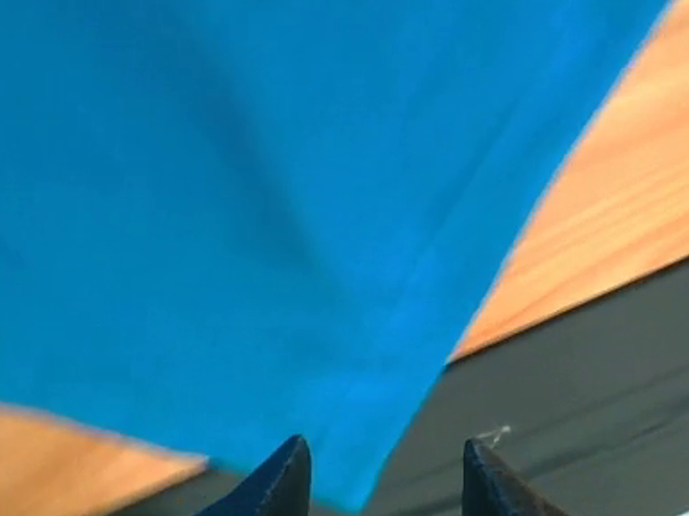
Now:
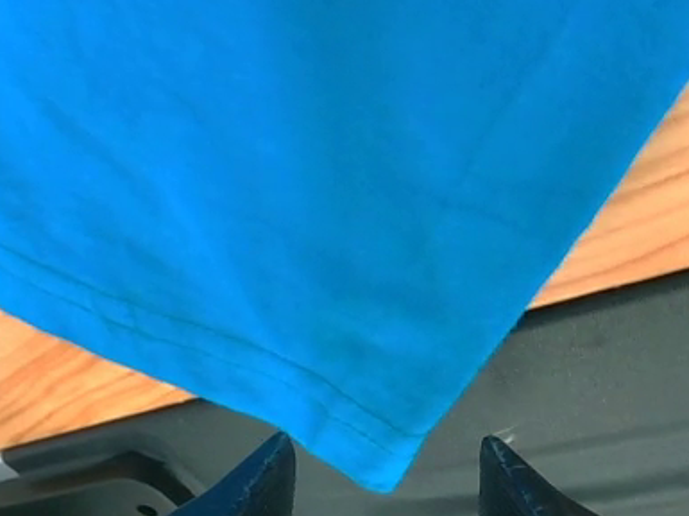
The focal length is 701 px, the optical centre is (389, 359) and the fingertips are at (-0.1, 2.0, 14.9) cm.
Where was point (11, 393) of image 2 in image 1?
[27, 493]
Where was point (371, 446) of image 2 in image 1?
[346, 474]
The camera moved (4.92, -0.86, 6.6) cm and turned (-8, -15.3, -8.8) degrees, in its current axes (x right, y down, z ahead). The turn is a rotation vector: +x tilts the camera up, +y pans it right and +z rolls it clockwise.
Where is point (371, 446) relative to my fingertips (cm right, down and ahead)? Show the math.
In image 1: (346, 474)
Lens distortion: small
Without the rotation = (346, 474) rotated by (8, 15.3, 8.8) degrees = (524, 383)
Shift in x = 524 - 371 = 153 px
Pixels from centre = 524 - 389 = 135 px
Depth = (focal length * move right - pixels from centre * move ahead) / shift = (701 * 4.92 - 135 * 6.6) / 153 = (3448.92 - 891) / 153 = 2557.92 / 153 = 16.7 cm
Right of the camera = (x - centre x) * depth / focal length = (371 - 389) * 16.7 / 701 = -0.4 cm
Down from the camera = (y - centre y) * depth / focal length = (446 - 359) * 16.7 / 701 = 2.1 cm
Offset = (right, down, depth) - fingertips = (-0.4, 2.1, 16.7) - (-0.1, 2.0, 14.9) = (-0.3, 0.1, 1.8) cm
Is that point where the fingertips would close? maybe
